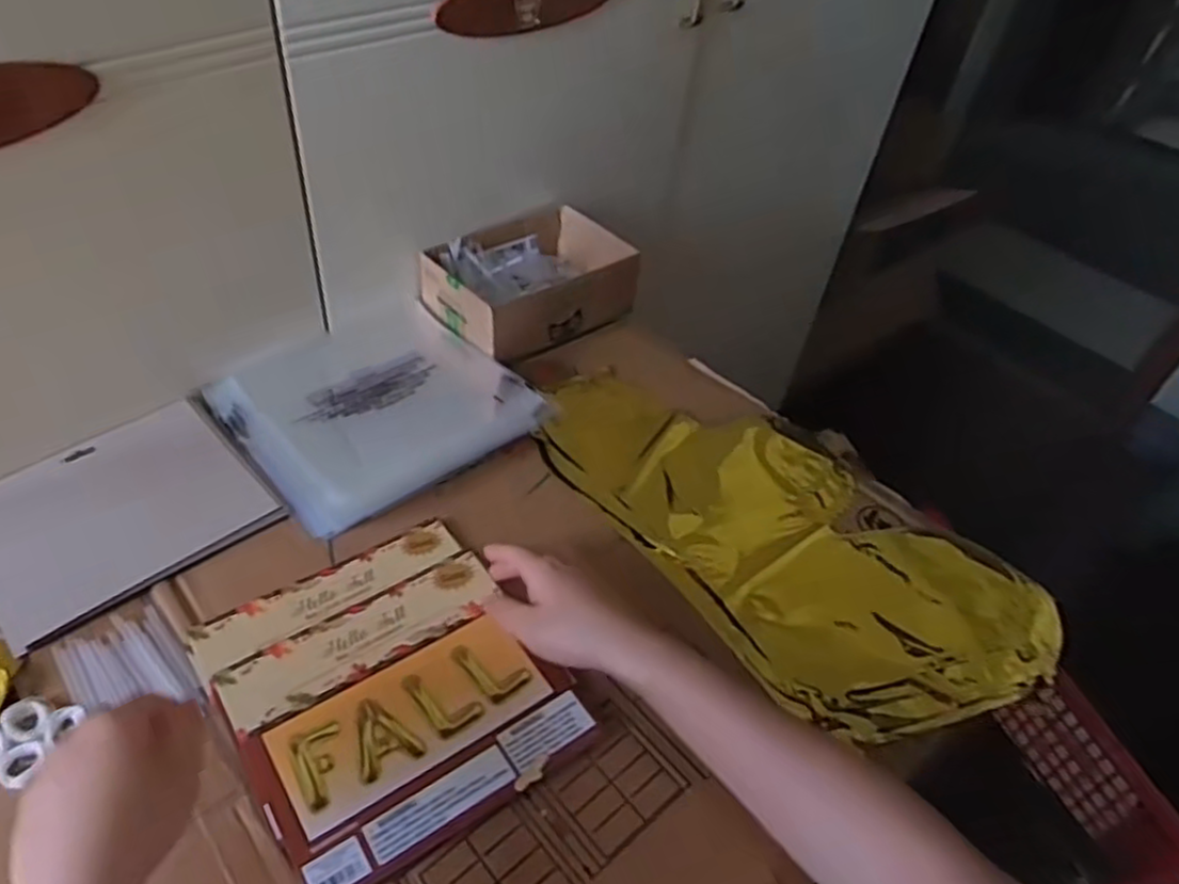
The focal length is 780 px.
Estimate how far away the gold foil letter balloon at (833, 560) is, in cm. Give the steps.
Opposite edges: (565, 383), (1004, 707)
True size ≈ 44.1 cm
Size in the image = √((1004 - 565)² + (707 - 383)²) = 546 px
Distance from the camera = focal length × true size / size in the image = 780 × 44.1 / 546 = 63.0 cm
